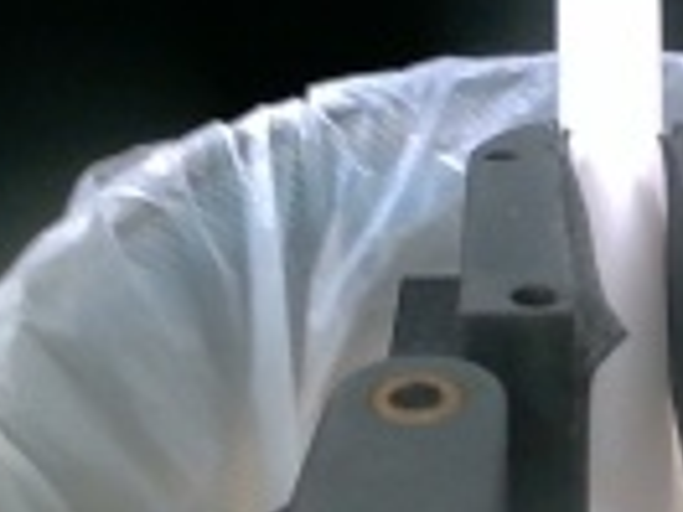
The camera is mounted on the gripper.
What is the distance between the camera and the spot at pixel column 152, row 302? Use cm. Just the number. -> 29.2
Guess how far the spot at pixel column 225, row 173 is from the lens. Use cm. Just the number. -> 31.1
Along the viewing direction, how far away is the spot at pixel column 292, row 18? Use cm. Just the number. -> 130.9
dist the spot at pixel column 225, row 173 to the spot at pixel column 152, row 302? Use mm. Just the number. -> 42
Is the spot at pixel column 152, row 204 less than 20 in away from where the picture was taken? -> yes
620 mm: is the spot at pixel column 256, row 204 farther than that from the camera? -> no
